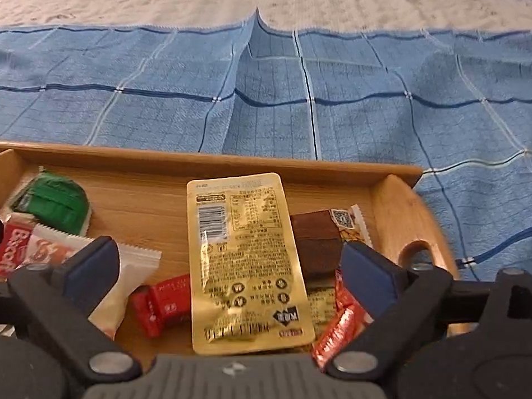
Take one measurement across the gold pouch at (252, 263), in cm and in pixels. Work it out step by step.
True span ≈ 6.4 cm
Endpoints: (189, 269), (299, 259)
Span in pixels = sqrt((299 - 189)^2 + (269 - 259)^2) = 110 px
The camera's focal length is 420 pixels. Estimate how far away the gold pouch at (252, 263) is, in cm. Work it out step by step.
Depth = focal length * true span / span in pixels = 420 * 6.4 / 110 = 24.4 cm
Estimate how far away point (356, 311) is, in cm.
18.3
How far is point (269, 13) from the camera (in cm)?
67.8
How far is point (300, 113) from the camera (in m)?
0.40
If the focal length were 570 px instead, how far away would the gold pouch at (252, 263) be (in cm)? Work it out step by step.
Depth = focal length * true span / span in pixels = 570 * 6.4 / 110 = 33.2 cm
